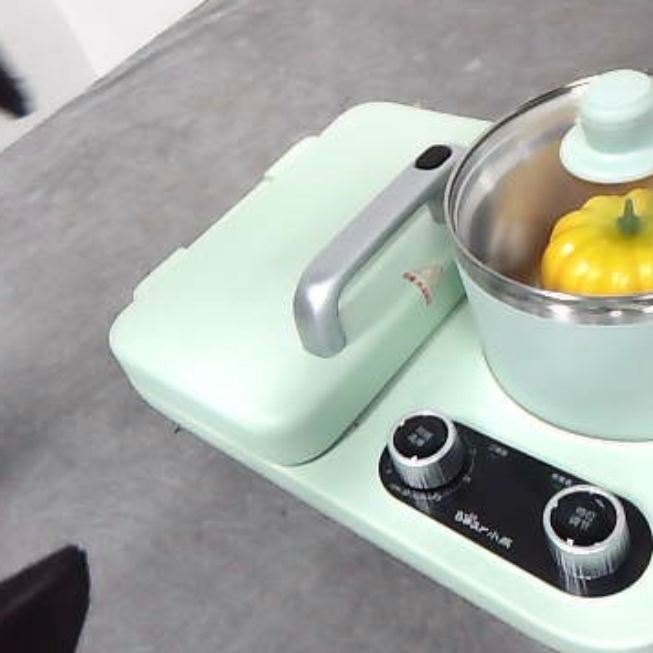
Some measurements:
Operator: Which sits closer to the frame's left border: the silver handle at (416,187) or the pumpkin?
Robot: The silver handle.
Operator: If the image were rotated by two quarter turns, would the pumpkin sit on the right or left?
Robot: Left.
